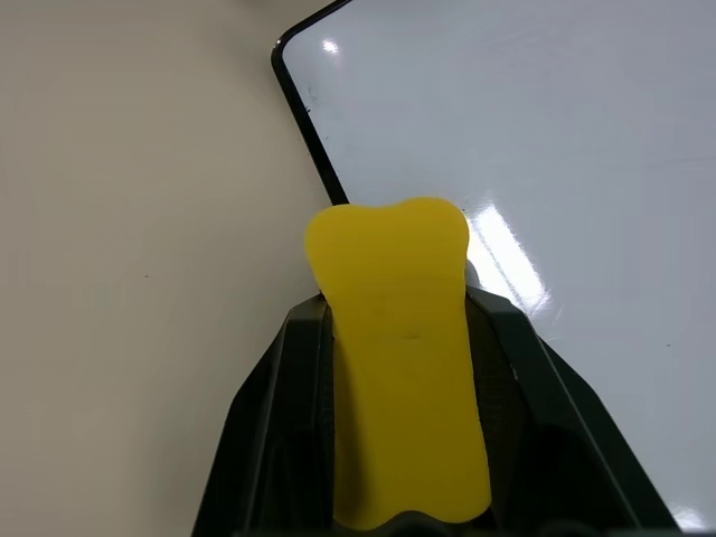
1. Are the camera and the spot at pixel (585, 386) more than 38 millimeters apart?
yes
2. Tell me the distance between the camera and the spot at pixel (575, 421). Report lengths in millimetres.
around 60 millimeters
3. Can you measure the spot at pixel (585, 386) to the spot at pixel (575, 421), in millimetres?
around 7 millimeters
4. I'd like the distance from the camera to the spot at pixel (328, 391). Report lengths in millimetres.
around 71 millimeters
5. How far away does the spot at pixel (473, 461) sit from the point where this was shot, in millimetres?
around 81 millimeters
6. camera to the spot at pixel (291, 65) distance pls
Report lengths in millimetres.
around 139 millimeters
